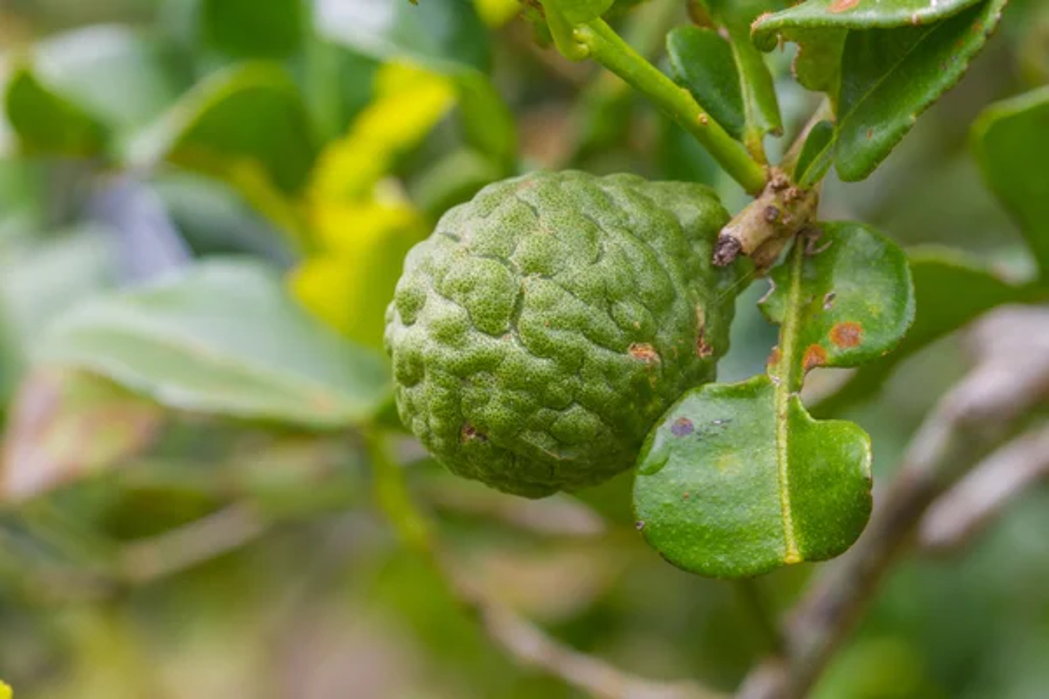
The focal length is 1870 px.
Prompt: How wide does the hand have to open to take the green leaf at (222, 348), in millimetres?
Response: It's about 34 millimetres across.

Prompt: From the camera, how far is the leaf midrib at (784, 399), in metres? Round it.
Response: 0.27 metres from the camera.

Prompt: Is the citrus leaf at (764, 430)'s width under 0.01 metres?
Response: No.

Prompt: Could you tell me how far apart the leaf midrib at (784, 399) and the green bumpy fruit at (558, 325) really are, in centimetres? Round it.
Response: The distance is about 3 centimetres.

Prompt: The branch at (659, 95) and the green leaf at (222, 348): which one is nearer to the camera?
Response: I'd say the branch.

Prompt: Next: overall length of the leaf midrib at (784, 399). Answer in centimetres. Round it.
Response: I'd guess 5 centimetres.

